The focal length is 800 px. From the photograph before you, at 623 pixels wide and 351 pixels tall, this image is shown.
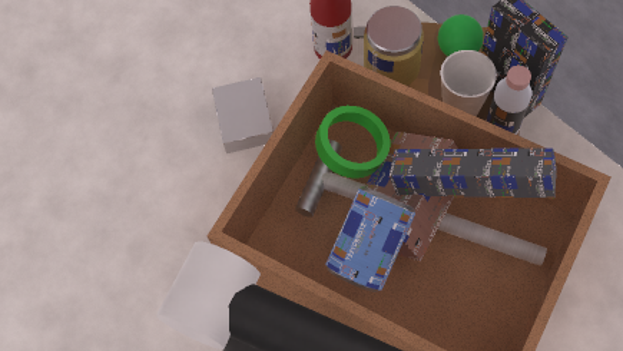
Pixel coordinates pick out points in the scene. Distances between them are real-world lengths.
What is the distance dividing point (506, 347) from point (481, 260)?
0.117 metres

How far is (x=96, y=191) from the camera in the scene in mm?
1146

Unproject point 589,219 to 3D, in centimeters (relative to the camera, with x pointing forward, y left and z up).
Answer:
(96.0, -33.3, -5.3)

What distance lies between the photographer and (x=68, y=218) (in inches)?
44.56

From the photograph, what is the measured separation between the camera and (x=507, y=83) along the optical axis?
103.0cm

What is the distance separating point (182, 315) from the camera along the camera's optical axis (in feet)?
2.118

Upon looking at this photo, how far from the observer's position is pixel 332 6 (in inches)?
43.10

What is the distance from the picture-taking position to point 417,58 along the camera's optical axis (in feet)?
3.706

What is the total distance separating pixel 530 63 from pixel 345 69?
242 mm

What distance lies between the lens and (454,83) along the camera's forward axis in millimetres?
1153

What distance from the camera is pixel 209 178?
45.05 inches

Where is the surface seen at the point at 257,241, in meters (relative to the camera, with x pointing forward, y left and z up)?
(1.098, 0.073, -0.089)

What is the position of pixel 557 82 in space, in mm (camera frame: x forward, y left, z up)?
(1659, -513, 194)

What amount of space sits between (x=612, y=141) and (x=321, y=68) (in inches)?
33.44

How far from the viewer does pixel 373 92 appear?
108.4cm
